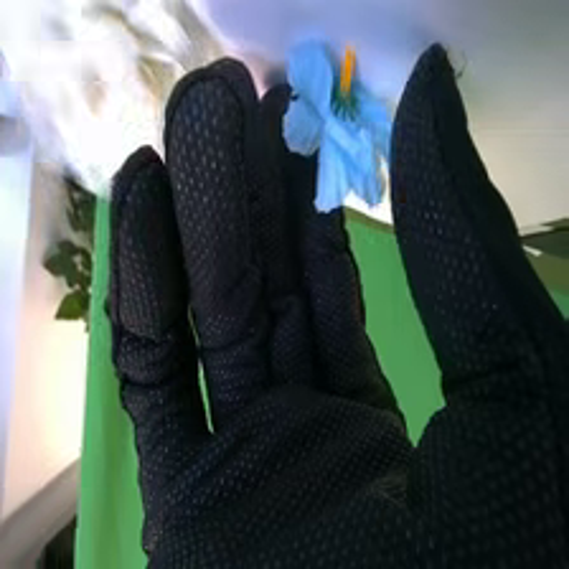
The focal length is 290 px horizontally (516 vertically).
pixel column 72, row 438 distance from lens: 2.6 meters
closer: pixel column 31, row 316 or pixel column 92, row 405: Pixel column 92, row 405
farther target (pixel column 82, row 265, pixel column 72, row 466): Pixel column 72, row 466
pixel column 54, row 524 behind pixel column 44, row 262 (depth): 0.5 meters
